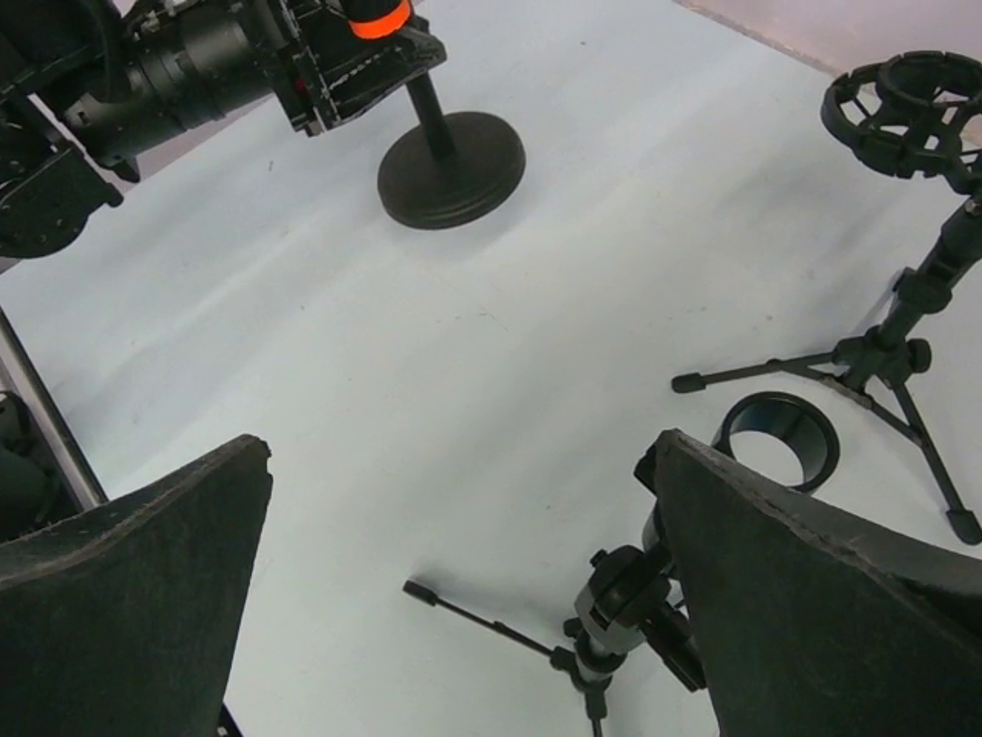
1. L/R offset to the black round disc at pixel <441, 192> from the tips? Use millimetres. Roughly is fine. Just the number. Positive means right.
-15
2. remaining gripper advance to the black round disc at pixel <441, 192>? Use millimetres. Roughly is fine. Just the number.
308
